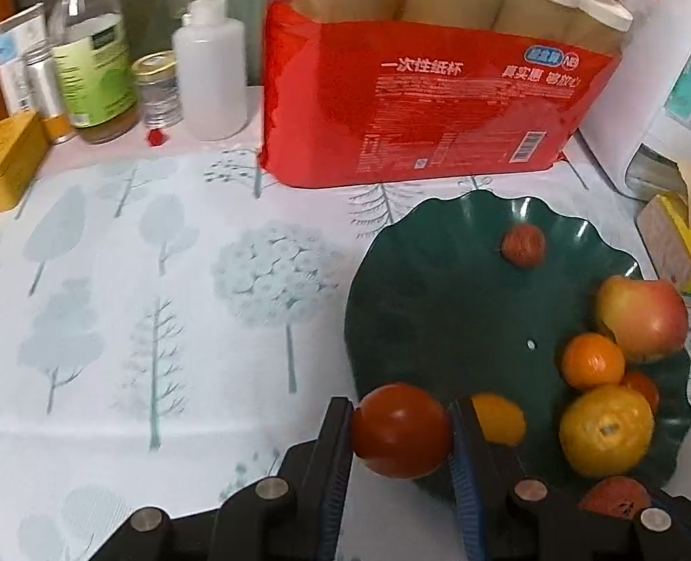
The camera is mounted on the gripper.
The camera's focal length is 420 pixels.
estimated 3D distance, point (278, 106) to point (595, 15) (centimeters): 24.5
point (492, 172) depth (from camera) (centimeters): 35.6
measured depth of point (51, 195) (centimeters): 31.0
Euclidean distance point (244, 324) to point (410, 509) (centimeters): 14.2
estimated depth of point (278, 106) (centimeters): 25.9
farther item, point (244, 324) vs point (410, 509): point (244, 324)
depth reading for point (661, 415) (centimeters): 20.6
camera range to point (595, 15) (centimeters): 22.6
